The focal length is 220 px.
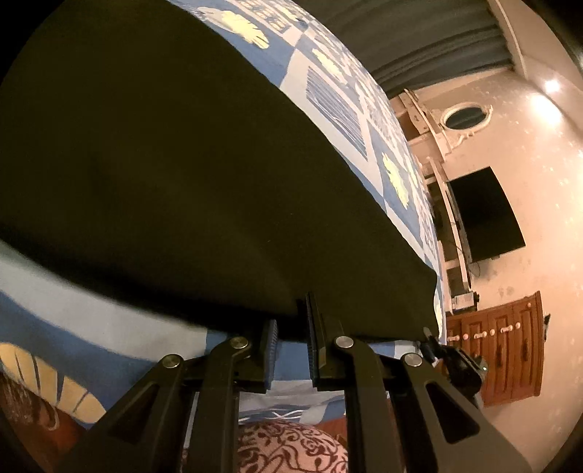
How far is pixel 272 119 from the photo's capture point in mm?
154

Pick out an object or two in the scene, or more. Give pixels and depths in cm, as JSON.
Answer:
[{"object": "dark olive-black cloth pants", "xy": [175, 174], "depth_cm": 9.0}]

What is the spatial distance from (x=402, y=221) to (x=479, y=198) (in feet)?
5.639

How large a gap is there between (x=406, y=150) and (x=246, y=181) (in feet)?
3.110

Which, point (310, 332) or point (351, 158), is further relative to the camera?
point (351, 158)

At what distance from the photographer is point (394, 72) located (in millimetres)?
2083

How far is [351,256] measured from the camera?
190 mm

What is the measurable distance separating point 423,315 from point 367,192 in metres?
0.227

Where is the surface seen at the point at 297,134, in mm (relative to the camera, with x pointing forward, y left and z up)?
(172, -5, 91)

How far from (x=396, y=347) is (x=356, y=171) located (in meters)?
0.240

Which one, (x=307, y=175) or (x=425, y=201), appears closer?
(x=307, y=175)

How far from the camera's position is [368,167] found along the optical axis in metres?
0.334

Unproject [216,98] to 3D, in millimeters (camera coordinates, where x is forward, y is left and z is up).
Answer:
(120, 50, 96)

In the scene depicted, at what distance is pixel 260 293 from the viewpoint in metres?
0.103

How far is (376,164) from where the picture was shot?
1.250ft

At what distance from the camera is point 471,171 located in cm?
166.3

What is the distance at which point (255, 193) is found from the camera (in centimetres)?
12.9

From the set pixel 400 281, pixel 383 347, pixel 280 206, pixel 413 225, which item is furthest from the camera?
pixel 413 225
